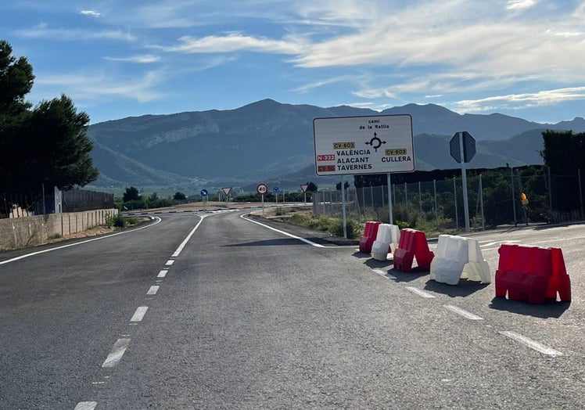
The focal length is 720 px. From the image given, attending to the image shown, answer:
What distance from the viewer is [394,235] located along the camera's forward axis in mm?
15727

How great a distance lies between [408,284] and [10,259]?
11.4 metres

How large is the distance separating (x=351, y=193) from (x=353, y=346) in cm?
4227

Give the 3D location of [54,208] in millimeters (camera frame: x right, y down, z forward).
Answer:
(-13101, 194, 39594)

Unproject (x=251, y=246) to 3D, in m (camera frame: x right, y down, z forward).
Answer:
(-1.21, 1.23, 21.20)

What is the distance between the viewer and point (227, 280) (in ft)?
41.4

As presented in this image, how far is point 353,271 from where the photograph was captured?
1353cm

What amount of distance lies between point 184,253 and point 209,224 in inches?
1008

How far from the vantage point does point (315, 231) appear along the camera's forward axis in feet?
107

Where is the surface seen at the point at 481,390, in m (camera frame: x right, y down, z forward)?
(1.43, 1.40, 5.43)

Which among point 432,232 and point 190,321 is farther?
point 432,232

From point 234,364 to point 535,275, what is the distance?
4619 mm

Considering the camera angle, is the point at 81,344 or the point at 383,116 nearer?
the point at 81,344

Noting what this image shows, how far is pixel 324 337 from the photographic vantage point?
7496mm

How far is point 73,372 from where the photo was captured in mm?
6250

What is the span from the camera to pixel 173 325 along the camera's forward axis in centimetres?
835

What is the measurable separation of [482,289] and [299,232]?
20000mm

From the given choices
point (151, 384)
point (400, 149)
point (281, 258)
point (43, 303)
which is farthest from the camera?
point (400, 149)

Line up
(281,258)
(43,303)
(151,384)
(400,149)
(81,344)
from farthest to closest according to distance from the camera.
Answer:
(400,149), (281,258), (43,303), (81,344), (151,384)

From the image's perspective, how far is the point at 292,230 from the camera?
109 ft

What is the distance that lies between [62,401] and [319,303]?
15.6 ft

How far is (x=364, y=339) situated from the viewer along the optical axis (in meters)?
7.33

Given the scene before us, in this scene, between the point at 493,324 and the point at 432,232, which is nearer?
the point at 493,324
